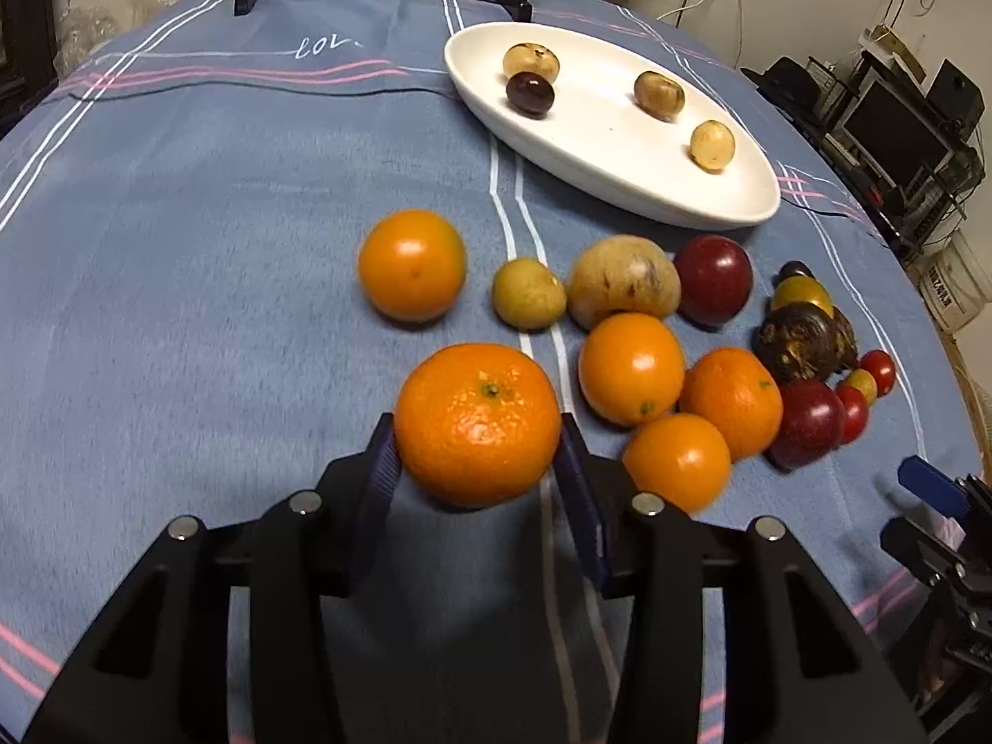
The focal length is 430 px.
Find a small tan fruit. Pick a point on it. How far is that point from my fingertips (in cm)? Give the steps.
Where the fingertips would meet: pixel (474, 425), depth ≈ 13.1 cm
Small tan fruit: pixel (530, 298), depth ≈ 14.8 cm
Ahead = object depth − fingertip depth = 14.8 − 13.1 = 1.7 cm
Right of the fingertips ≈ 2.0 cm
Down from the fingertips ≈ -4.1 cm
Distance = √(ahead² + right² + down²) = √(1.7² + 2.0² + (-4.1)²) = 4.9 cm
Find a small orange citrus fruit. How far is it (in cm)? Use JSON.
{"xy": [476, 413], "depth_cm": 9.7}
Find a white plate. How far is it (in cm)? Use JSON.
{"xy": [596, 139], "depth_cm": 25.6}
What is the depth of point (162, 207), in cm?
15.6
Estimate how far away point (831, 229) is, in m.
0.295
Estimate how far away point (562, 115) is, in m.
0.264
